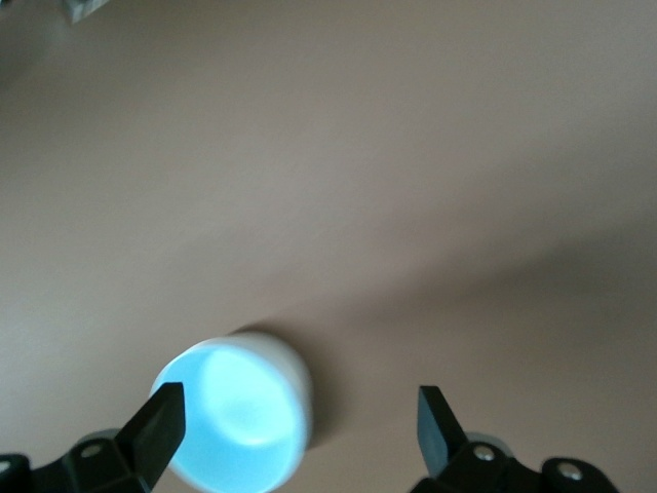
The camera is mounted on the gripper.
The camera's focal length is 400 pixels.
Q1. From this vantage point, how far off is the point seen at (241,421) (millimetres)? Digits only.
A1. 320

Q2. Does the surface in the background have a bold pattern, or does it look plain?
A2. It looks plain, with no bold pattern, just soft shadows across it.

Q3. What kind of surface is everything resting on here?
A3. A plain beige-grey surface

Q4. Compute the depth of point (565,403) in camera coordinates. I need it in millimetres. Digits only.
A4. 286

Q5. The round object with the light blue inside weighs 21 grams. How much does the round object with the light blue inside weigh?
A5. It weighs 21 grams.

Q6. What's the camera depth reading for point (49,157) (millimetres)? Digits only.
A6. 354

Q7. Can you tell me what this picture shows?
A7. A round, cup-like object with a bright light blue inside sits between two black gripper fingers over a plain beige-grey surface.

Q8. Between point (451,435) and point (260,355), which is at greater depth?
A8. point (260,355)

